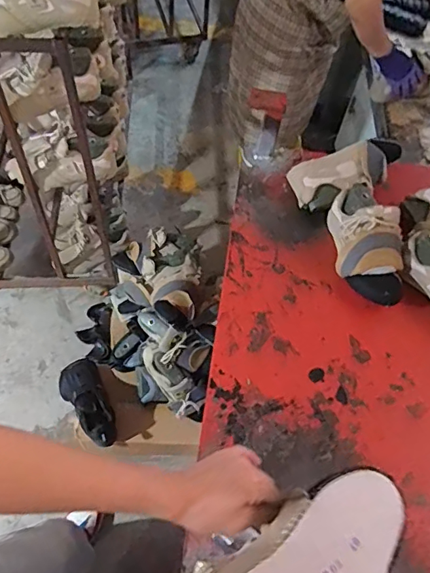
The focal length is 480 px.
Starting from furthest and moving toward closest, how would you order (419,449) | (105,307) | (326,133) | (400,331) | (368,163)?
1. (326,133)
2. (105,307)
3. (368,163)
4. (400,331)
5. (419,449)

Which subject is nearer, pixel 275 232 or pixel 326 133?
pixel 275 232

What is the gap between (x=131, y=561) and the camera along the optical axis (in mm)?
1315

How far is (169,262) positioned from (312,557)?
3.493 feet

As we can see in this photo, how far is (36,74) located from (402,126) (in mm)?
1016

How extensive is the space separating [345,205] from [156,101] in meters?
1.69

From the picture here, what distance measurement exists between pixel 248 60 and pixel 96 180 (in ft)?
2.13

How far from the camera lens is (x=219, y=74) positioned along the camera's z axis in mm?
2630

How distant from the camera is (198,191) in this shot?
2102 mm

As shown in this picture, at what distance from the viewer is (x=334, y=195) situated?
1.08 m

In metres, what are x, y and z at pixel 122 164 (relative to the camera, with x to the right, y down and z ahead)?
(-0.371, -0.479, 1.901)

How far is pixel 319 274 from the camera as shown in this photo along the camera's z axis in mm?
1022

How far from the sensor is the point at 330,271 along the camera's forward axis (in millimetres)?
1026

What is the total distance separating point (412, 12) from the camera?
175.1cm

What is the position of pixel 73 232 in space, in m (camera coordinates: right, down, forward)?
(-0.497, -0.187, 1.665)

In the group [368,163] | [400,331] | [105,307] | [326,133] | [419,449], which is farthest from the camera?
[326,133]

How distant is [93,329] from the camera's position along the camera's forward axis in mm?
1691

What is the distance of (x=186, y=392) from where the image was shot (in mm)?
1276

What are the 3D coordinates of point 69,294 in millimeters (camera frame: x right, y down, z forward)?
(-550, 30, 1777)

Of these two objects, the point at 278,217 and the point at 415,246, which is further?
the point at 278,217

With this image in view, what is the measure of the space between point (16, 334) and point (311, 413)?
122.7 cm

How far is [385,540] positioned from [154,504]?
219mm

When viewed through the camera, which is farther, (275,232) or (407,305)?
(275,232)
